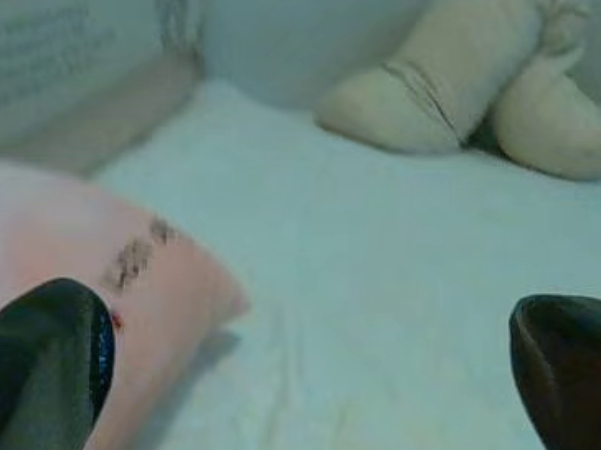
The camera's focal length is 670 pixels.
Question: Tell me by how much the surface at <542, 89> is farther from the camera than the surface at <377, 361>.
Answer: I'd say 0.561 metres.

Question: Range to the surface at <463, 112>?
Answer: That's 1.076 metres.

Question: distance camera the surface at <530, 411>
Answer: Looks like 0.103 metres.

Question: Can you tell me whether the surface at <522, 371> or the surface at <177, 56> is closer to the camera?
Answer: Going with the surface at <522, 371>.

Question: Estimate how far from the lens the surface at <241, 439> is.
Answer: The camera is 0.391 metres from the surface at <241, 439>.

